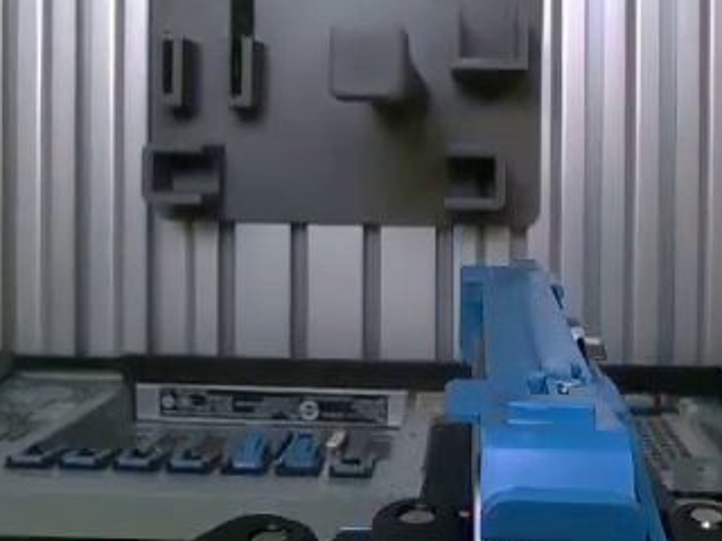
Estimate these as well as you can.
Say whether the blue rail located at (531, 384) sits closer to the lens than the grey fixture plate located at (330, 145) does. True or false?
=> True
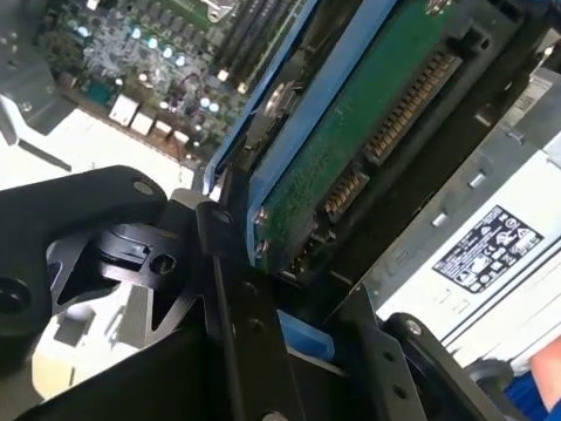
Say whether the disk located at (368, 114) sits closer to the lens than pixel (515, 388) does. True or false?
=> True
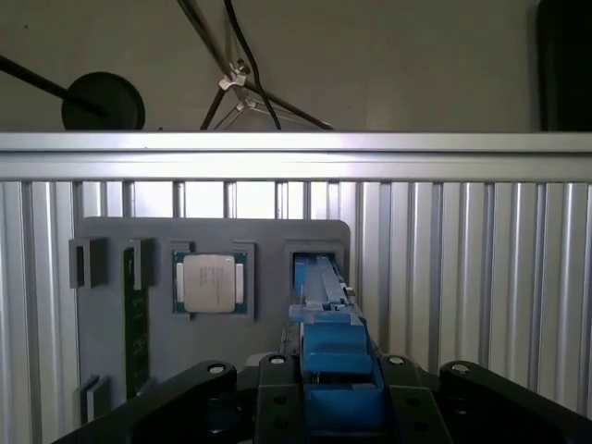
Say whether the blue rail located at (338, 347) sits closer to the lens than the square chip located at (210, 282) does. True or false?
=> True
